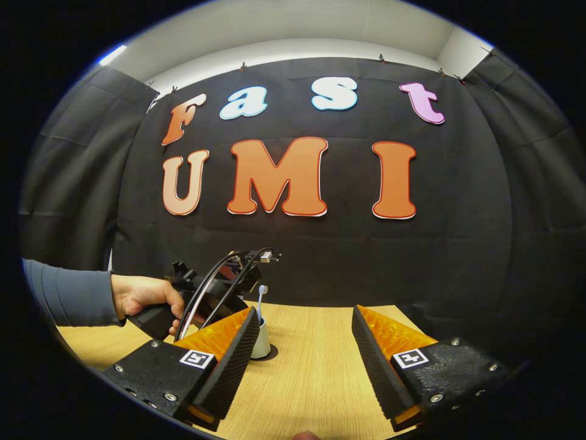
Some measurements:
(1) In three-dimensional space, how far apart are the point at (x=235, y=114) and the point at (x=206, y=143)?
Solution: Estimated: 20.6 cm.
(2) Work out how far the point at (x=206, y=143) is from the camera's viewpoint.
Solution: Roughly 77.1 cm from the viewpoint.
(3) Can you tell how far the point at (x=459, y=293) is from the camera?
Solution: Somewhere near 54.4 cm.
(4) Compute the norm of the vector from the point at (x=195, y=197) to the point at (x=436, y=312).
Solution: Approximately 120.2 cm.
(5) Is the point at (x=195, y=197) at a shallower depth than the point at (x=272, y=350)?
Solution: No.
(6) The point at (x=235, y=114) vs the point at (x=436, y=312): is the first one nearer the camera?
Solution: No.
(7) Could you estimate how far the point at (x=306, y=168) is from the camera?
Solution: About 67.7 cm from the camera.
(8) I need the actual distance from the point at (x=459, y=293) to the point at (x=306, y=168), not the on-screen one.
Solution: It comes to 88.4 cm.
